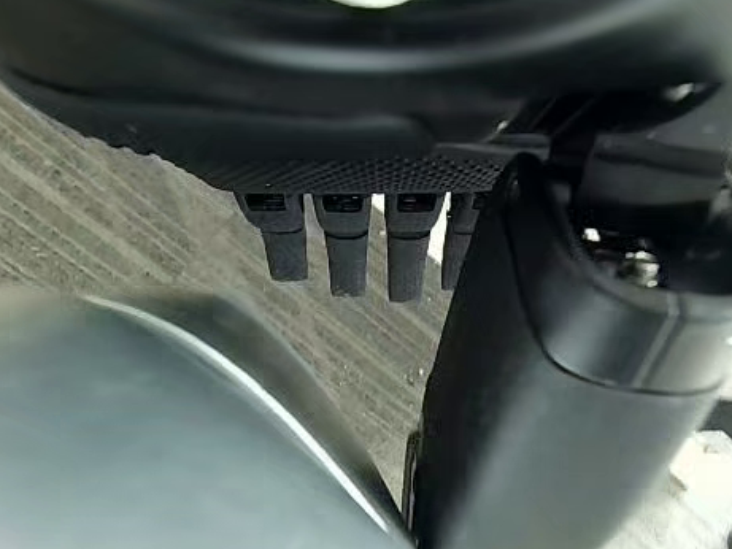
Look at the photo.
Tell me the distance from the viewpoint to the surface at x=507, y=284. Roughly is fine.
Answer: 6 centimeters
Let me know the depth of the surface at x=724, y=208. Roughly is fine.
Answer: 6 centimeters
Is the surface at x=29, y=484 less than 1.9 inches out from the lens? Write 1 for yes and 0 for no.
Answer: 0
